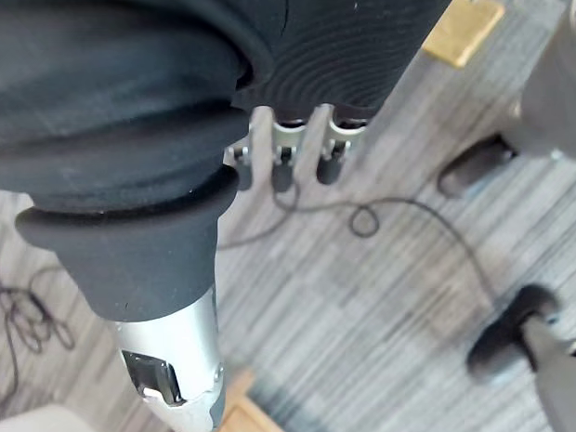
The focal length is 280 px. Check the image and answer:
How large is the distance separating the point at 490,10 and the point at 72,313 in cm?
120.5

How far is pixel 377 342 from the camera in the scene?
592mm

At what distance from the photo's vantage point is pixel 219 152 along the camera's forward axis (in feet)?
0.201

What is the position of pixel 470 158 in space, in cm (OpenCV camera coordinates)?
(32.4, -10.2, 52.0)

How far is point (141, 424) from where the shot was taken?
757mm

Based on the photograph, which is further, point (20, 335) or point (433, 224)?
point (20, 335)

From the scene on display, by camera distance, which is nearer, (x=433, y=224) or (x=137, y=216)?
(x=137, y=216)

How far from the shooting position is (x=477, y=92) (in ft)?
1.693

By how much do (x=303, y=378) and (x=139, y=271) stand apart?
26.27 inches

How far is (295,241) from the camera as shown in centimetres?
62.4

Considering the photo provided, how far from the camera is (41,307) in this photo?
2.725 feet

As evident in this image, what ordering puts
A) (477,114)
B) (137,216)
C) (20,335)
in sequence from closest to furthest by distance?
(137,216), (477,114), (20,335)

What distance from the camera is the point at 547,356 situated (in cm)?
41.5

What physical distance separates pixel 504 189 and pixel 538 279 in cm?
16.9

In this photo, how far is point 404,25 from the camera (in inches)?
3.15

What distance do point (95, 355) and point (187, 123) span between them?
1.001m

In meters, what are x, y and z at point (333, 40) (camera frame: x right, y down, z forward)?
(0.011, -0.042, 0.069)

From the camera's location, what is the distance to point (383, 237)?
0.579 m

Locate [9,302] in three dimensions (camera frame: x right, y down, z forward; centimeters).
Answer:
(-90.3, 28.0, 87.2)

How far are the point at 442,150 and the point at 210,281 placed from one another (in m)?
0.564

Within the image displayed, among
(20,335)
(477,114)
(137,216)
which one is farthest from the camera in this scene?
(20,335)

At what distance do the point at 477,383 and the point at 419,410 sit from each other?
125 mm

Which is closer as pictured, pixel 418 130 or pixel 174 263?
pixel 174 263
